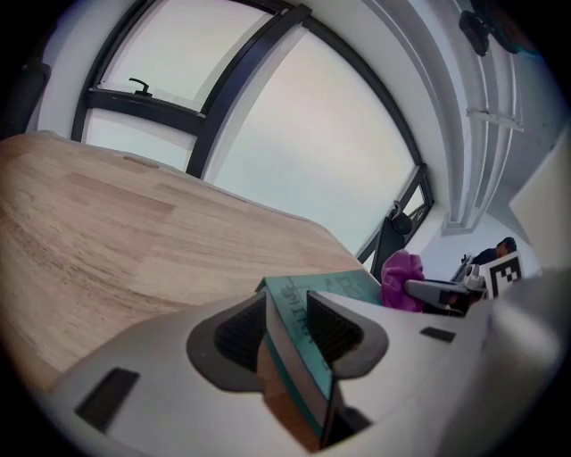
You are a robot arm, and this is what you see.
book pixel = column 332, row 287
